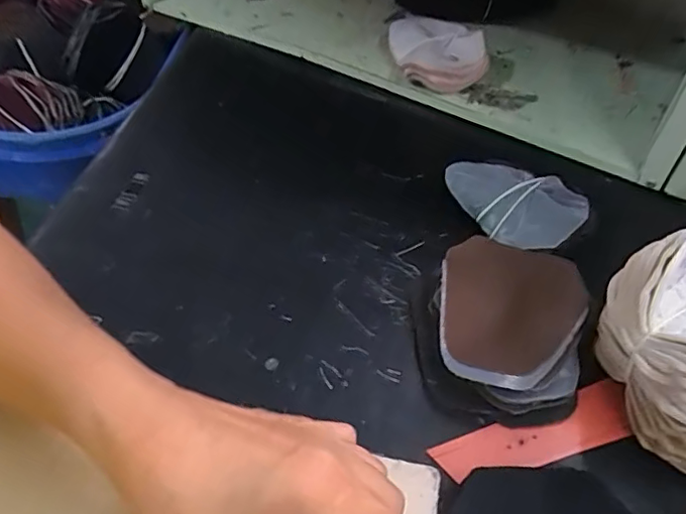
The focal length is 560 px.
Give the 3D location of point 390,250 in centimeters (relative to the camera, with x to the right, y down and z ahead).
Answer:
(3.5, -0.5, 41.1)

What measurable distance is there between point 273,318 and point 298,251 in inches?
2.51

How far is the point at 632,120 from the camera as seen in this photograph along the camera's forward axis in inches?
19.80

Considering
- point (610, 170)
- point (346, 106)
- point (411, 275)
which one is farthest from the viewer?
point (346, 106)

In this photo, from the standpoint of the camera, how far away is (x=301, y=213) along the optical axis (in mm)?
441

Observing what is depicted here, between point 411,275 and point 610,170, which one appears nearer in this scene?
point 411,275

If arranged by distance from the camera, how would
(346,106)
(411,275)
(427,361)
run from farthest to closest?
1. (346,106)
2. (411,275)
3. (427,361)

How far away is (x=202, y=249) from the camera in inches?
16.15

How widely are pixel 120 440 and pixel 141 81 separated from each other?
0.55 metres

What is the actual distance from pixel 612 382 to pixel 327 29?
439 millimetres

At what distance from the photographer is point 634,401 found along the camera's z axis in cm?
31.7

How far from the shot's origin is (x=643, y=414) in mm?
313

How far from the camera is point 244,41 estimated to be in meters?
0.61

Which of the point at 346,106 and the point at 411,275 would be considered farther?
the point at 346,106

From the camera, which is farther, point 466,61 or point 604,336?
point 466,61

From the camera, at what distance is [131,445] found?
20.6 centimetres

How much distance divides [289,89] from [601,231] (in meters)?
0.33

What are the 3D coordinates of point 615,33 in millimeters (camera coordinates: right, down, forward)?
(353, -289, 728)

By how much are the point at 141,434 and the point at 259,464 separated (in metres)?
0.04

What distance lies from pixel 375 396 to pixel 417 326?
57mm

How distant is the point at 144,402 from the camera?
0.22 m

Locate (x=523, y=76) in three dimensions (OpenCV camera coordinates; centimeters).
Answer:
(17.4, -17.5, 54.5)

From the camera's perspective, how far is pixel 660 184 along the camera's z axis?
0.46 m
